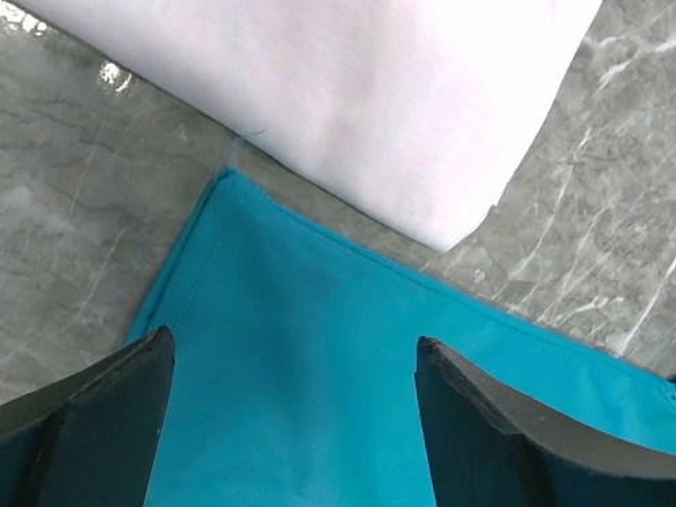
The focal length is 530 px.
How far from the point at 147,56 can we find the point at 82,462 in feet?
0.391

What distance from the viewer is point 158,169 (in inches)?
7.34

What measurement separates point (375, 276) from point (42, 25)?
156 millimetres

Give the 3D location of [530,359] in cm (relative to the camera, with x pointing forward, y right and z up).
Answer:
(30.9, 11.1, -6.1)

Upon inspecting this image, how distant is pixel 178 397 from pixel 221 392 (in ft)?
0.061

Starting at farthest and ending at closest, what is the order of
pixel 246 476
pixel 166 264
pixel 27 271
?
pixel 246 476 > pixel 166 264 > pixel 27 271

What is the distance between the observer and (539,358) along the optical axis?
31.2 centimetres

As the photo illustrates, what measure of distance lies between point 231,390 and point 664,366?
1.047 ft

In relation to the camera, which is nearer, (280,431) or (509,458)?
(509,458)

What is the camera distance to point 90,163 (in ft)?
0.577

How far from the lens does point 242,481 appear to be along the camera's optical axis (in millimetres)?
243

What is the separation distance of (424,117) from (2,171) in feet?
0.481

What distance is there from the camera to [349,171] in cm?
20.5

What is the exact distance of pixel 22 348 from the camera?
0.182 metres

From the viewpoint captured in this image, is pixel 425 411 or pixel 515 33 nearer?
pixel 425 411

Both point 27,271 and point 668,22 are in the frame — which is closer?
point 27,271

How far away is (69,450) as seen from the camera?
8.4cm

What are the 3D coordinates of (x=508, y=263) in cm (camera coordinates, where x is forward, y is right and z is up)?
(27.9, 8.8, -0.5)

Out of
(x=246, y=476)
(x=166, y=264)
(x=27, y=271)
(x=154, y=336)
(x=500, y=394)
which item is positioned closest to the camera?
(x=500, y=394)

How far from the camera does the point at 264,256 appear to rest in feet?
0.704

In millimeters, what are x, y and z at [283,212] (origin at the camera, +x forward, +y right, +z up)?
(212, -22, 16)

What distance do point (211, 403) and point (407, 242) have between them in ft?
0.370

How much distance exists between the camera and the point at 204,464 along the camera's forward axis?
230mm
